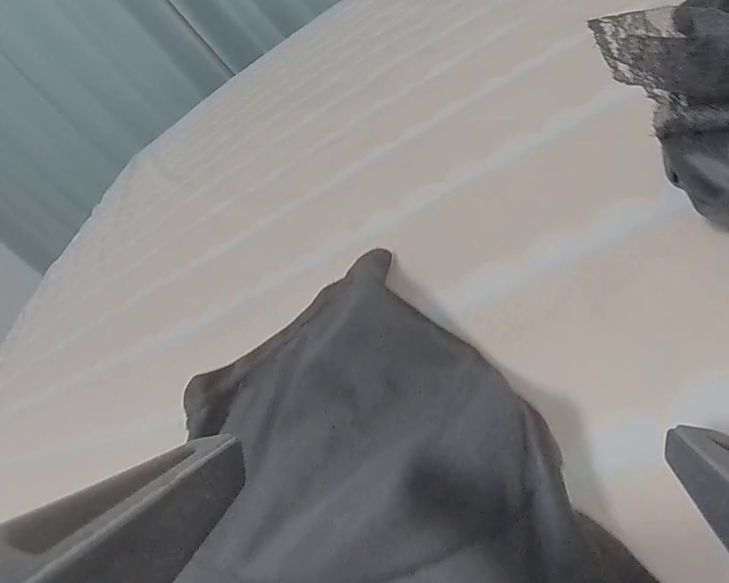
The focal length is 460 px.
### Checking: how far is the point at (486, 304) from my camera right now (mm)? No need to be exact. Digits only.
179

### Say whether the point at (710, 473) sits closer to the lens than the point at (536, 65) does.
Yes.

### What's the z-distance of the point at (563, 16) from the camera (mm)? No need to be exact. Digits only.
267

